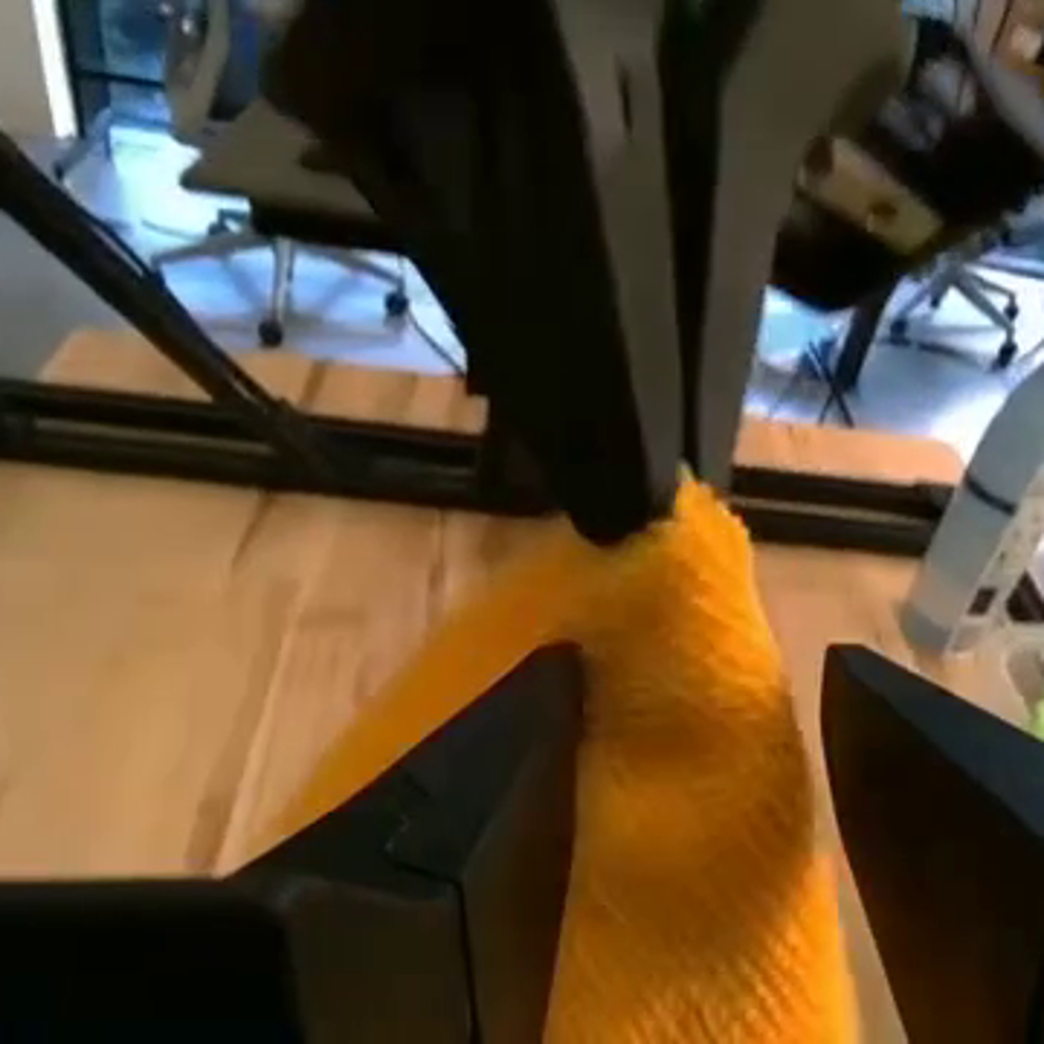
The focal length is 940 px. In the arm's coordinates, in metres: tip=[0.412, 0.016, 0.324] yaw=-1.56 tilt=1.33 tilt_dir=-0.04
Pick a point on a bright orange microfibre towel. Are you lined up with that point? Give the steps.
Bright orange microfibre towel: pixel (700, 958)
Going straight down, the gripper lands at: (714, 683)
Offset right in the image ≈ 0.001 m
Offset up in the image ≈ -0.024 m
Image right, in the arm's axes = (cos(yaw), sin(yaw)) = (cos(-1.56), sin(-1.56)) = (0.011, -1.000)
Image up, in the arm's axes = (-sin(yaw), cos(yaw)) = (1.000, 0.011)
Move = offset right · image right + offset up · image up = 0.001 · (0.011, -1.000) + (-0.024) · (1.000, 0.011) = (-0.024, -0.001) m
Target = tip + move = (0.412, 0.016) + (-0.024, -0.001) = (0.388, 0.015) m
Length of the move = √((-0.024)² + (-0.001)²) = 0.024 m
Lined up (within 0.02 m)? 0.024 ≥ 0.02, so no
